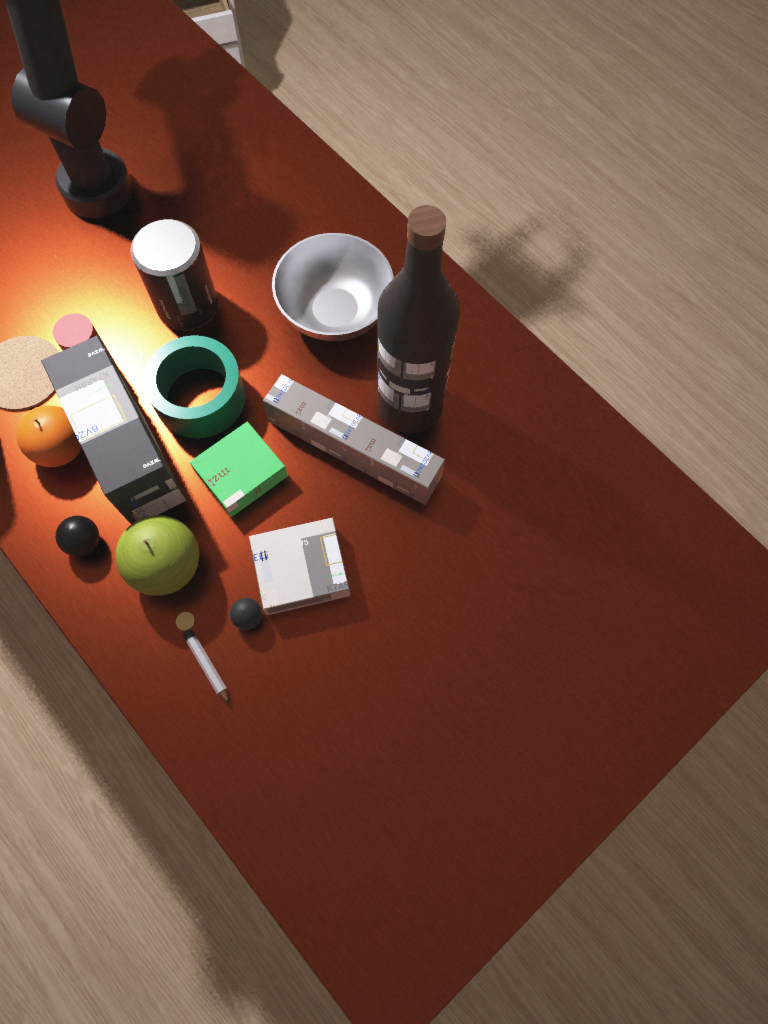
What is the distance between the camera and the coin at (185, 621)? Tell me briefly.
The coin at (185, 621) appears at a camera distance of 78.7 cm.
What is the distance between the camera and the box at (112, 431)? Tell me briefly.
The box at (112, 431) appears at a camera distance of 75.7 cm.
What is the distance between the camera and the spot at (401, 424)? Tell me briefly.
The spot at (401, 424) appears at a camera distance of 84.8 cm.
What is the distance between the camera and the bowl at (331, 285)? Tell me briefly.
The bowl at (331, 285) appears at a camera distance of 92.6 cm.
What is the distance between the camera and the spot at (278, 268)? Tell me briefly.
The spot at (278, 268) appears at a camera distance of 87.8 cm.
